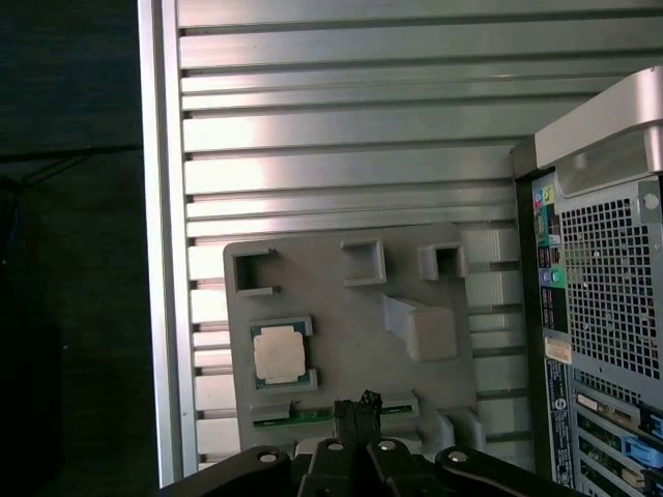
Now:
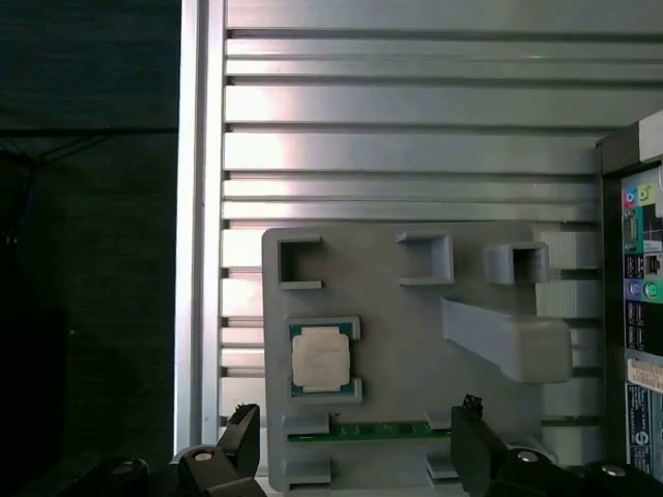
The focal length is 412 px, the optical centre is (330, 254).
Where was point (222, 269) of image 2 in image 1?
[190, 282]
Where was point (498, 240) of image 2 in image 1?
[428, 242]
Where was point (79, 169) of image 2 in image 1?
[61, 188]
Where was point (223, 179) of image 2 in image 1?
[186, 203]
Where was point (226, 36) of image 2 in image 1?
[181, 76]
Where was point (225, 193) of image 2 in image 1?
[188, 214]
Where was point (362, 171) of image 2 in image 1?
[308, 188]
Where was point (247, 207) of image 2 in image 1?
[209, 226]
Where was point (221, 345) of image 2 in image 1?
[193, 348]
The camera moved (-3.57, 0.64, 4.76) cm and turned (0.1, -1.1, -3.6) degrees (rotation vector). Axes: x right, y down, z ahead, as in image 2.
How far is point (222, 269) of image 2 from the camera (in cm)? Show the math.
Same point in image 1: (190, 282)
Lens distortion: small
Without the rotation = (190, 282) rotated by (-0.1, 1.1, 3.6) degrees = (197, 274)
Shift in x = 197 − 222 = -25 px
Pixels from centre = 197 − 330 = -133 px
Depth = (focal length × move right − pixels from centre × move ahead) / shift = (412 × (-3.57) − (-133) × 4.76) / (-25) = (-1470.84 − (-633.08)) / (-25) = -837.76 / (-25) = 33.5 cm
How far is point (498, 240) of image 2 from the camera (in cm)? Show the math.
Same point in image 1: (428, 242)
Lens distortion: small
Without the rotation = (428, 242) rotated by (-0.1, 1.1, 3.6) degrees = (437, 249)
Shift in x = 437 − 498 = -61 px
Pixels from centre = 437 − 330 = 107 px
Depth = (focal length × move right − pixels from centre × move ahead) / shift = (412 × (-3.57) − 107 × 4.76) / (-61) = (-1470.84 − 509.32) / (-61) = -1980.16 / (-61) = 32.5 cm
